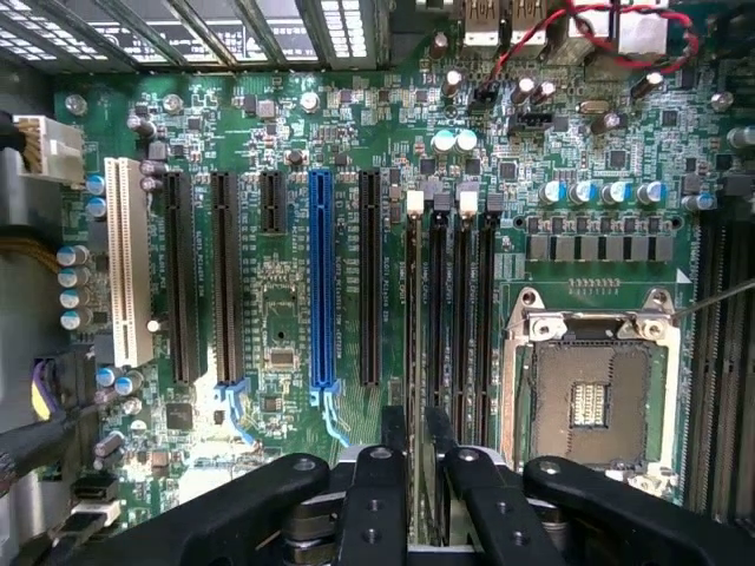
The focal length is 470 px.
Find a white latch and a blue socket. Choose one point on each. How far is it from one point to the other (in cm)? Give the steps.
White latch: at (414, 201), depth ≈ 18.0 cm
Blue socket: at (320, 283), depth ≈ 19.6 cm
Gap in the image plane ≈ 5.0 cm
Depth gap = 19.6 − 18.0 = 1.6 cm
Total distance = √(gap in the image plane² + depth gap²) = √(5.0² + 1.6²) = 5.2 cm
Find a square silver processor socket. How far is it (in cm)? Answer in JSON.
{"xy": [590, 395], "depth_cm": 20.1}
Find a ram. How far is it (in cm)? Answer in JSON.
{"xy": [413, 318], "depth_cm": 19.9}
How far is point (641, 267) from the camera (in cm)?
19.6
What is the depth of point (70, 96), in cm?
19.2
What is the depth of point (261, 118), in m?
0.193
